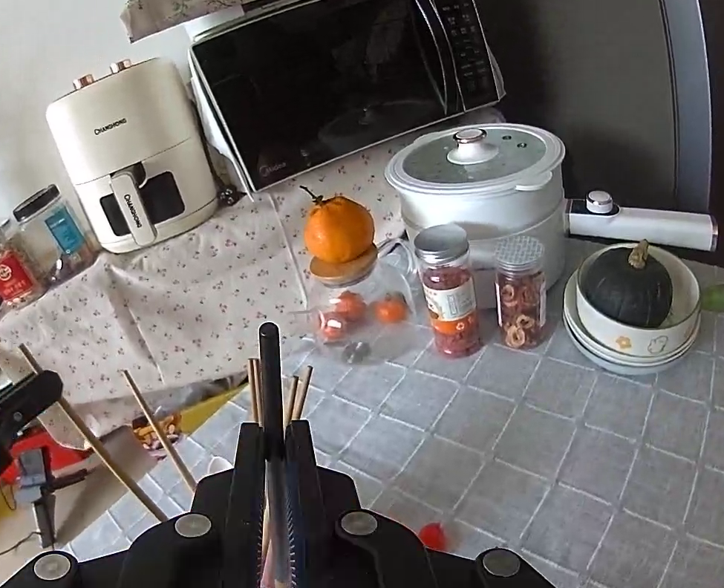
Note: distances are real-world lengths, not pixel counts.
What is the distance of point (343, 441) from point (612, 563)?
0.998 feet

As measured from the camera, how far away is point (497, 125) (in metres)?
0.612

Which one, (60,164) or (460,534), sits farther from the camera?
(60,164)

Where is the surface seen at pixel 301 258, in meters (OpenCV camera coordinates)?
(-0.102, -0.060, 0.768)

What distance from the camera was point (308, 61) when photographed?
0.588 metres

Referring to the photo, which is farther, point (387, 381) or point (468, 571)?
point (387, 381)

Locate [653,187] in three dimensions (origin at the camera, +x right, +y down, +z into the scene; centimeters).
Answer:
(50.9, -18.4, 65.5)

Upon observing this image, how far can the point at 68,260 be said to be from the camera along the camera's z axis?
65.6 cm

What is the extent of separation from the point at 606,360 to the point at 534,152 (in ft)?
0.832

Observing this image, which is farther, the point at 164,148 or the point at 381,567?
the point at 164,148

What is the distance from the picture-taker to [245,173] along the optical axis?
2.065ft

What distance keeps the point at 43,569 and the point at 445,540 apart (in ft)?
1.205

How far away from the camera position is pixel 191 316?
739mm

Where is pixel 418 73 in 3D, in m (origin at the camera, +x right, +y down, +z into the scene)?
(0.100, -0.345, 0.659)

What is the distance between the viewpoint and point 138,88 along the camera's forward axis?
572 mm

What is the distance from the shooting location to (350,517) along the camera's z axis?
0.079m

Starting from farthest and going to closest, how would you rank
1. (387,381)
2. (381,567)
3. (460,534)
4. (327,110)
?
(327,110) > (387,381) > (460,534) > (381,567)

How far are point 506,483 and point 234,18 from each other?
24.81 inches

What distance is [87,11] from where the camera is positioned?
665 millimetres

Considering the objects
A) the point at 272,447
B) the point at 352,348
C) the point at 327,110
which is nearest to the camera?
the point at 272,447

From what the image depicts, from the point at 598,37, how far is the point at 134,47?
0.859 m

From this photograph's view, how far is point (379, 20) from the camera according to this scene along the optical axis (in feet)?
1.941

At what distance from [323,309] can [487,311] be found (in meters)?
0.213
